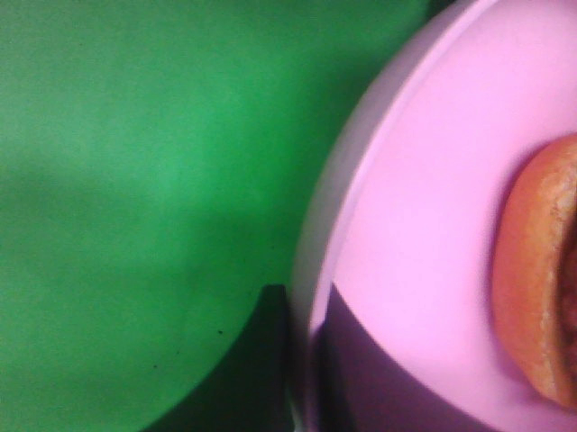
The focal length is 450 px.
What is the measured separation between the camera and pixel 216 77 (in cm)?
18.3

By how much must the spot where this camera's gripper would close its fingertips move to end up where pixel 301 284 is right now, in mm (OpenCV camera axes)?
(3, -11, -16)

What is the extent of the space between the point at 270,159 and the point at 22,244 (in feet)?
0.335

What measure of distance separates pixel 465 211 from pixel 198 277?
112mm

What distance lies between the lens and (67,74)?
0.155 m

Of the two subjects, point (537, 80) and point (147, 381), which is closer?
point (537, 80)

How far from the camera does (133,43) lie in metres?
0.164

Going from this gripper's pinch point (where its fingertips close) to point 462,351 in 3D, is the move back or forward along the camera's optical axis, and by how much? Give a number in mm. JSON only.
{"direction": "forward", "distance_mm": 45}

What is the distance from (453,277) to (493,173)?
0.131 feet

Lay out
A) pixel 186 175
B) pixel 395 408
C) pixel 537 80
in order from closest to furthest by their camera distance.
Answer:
pixel 395 408 < pixel 537 80 < pixel 186 175

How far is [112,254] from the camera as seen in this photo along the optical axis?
17.5 centimetres

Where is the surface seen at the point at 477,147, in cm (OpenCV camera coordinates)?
(6.4, -1.8, 15.3)

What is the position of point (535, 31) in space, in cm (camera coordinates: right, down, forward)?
(7.8, -5.3, 14.4)

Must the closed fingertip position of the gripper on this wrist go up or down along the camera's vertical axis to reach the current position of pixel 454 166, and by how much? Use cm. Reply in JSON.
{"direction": "up", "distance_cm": 4.2}

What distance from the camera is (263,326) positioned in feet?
0.307

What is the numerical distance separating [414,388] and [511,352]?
114 mm

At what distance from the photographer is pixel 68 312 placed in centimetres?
17.0

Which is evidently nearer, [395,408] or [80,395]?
[395,408]

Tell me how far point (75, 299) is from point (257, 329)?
10.8 centimetres

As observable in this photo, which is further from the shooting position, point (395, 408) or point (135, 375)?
point (135, 375)

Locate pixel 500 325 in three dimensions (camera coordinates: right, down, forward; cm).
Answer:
(7.8, 4.6, 16.7)

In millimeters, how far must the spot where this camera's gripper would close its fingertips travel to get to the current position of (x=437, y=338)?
67

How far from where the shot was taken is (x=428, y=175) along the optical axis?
0.146 m

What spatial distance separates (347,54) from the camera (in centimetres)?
21.6

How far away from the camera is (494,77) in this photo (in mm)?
145

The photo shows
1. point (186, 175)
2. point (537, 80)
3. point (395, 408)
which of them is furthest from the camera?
point (186, 175)
